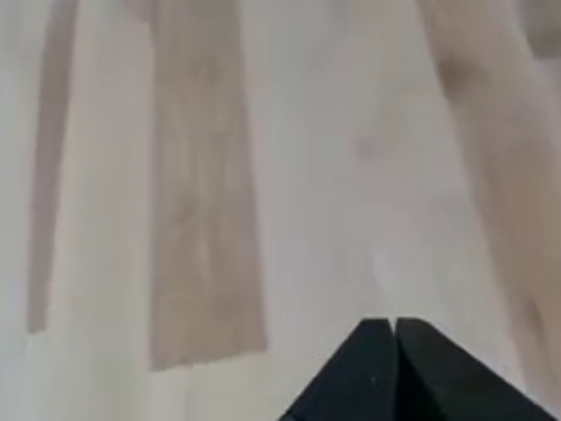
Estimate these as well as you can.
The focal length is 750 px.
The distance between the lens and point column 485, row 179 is 30.2 cm.
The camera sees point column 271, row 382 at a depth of 27.2 cm.
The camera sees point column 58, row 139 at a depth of 36.9 cm.
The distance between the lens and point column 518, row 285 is 27.2 cm.
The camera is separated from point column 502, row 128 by 31.5 cm.
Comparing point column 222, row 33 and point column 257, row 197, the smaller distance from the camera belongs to point column 257, row 197.
